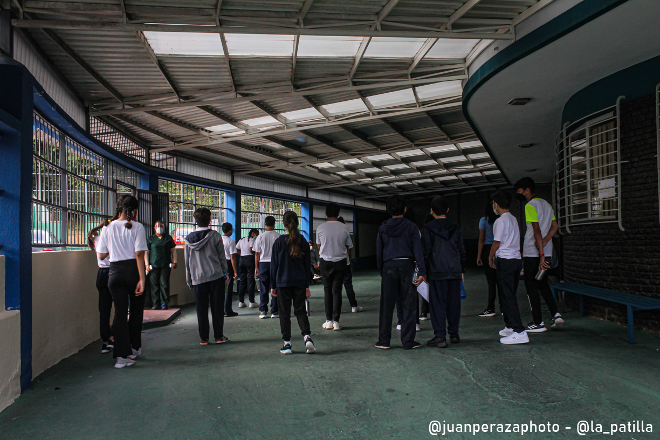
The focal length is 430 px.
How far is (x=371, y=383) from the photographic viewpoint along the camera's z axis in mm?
3670

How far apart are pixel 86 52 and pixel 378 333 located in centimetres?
514

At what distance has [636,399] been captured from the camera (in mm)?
3146

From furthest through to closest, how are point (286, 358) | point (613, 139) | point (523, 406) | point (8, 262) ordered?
point (613, 139)
point (286, 358)
point (8, 262)
point (523, 406)

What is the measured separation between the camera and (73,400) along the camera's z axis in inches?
138

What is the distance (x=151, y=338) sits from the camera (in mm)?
5883

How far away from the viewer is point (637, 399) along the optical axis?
315 cm

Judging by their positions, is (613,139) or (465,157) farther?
(465,157)

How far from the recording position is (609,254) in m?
5.73

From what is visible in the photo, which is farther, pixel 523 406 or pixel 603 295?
pixel 603 295

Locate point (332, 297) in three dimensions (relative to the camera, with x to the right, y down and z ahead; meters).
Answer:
(0.03, 1.11, 6.21)

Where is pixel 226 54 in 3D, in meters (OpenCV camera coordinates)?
(-1.38, -2.21, 5.75)

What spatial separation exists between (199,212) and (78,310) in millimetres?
1879

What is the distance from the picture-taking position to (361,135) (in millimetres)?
10344

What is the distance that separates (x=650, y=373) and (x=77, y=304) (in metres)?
6.09

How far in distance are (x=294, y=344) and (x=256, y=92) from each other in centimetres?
410

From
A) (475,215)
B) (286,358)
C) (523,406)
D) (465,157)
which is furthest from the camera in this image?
(475,215)

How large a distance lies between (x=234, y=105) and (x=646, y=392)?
7084mm

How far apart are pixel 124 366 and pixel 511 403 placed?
3.68m

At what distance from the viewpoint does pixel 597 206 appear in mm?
6074

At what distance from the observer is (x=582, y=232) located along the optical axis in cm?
633

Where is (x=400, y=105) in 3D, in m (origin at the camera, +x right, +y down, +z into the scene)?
(1.36, -2.20, 8.34)
